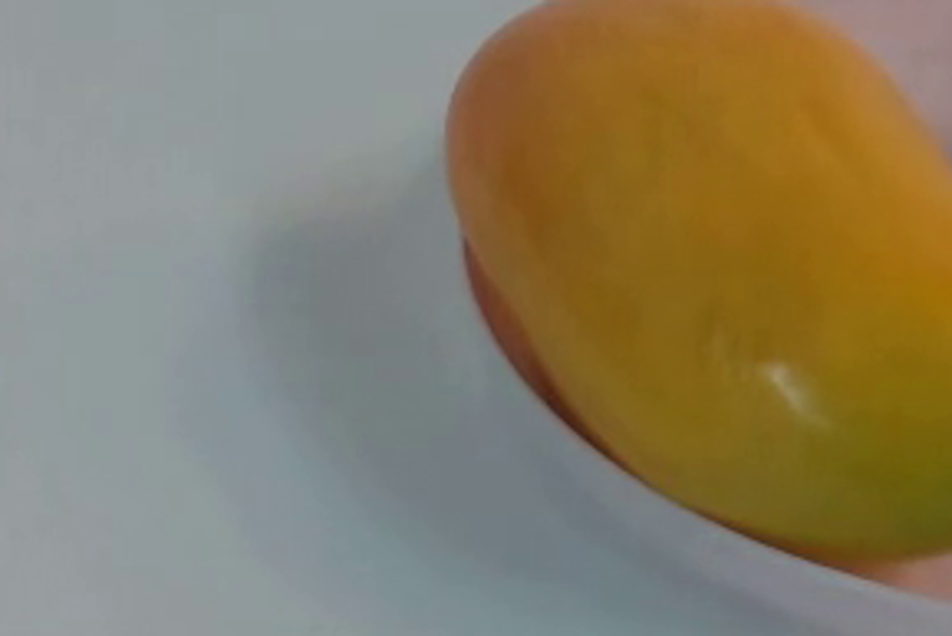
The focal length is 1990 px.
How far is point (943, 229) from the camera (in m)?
0.267
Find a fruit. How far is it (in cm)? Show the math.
Position in the image: (726, 238)
Edge pixels: (578, 424), (934, 146)
Size in pixels = √((934 − 578)² + (424 − 146)²) = 452 px
True size ≈ 6.2 cm
Distance from the camera = focal length × true size ÷ size in pixels = 1990 × 6.2 ÷ 452 = 27.3 cm
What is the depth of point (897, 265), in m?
0.262
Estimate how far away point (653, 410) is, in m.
0.275
